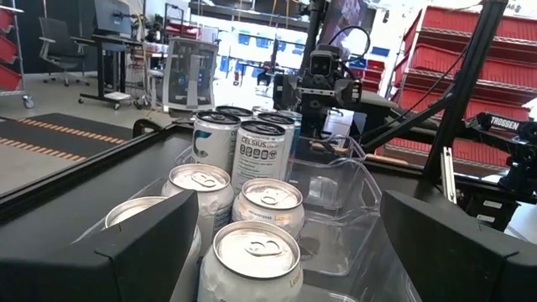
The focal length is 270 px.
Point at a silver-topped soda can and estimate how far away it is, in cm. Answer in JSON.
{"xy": [250, 273], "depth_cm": 15.0}
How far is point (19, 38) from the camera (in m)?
3.458
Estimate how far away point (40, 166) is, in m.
2.214
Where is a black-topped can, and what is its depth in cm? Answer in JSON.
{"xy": [258, 160], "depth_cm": 29.6}
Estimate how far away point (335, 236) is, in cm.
40.0
